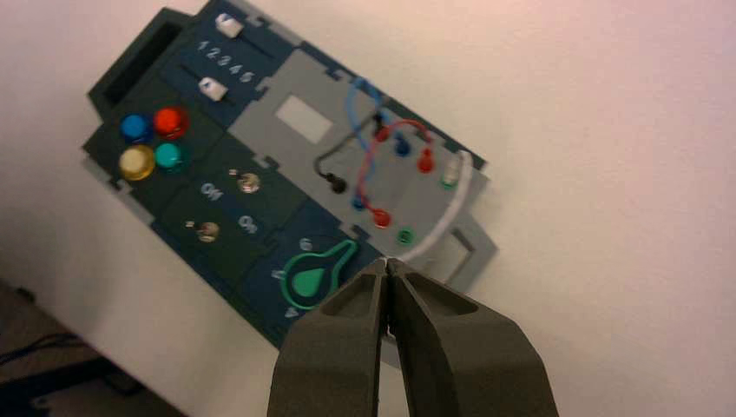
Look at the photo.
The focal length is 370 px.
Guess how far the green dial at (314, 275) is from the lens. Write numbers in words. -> two hundred seventy-one millimetres
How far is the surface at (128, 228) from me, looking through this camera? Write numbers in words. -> four hundred eighteen millimetres
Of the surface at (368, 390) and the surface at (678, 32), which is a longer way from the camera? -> the surface at (678, 32)
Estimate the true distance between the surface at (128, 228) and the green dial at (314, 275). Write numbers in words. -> two hundred seventy-eight millimetres
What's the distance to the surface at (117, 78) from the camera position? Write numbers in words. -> three hundred fifty-six millimetres
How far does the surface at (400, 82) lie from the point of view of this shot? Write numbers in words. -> four hundred eleven millimetres
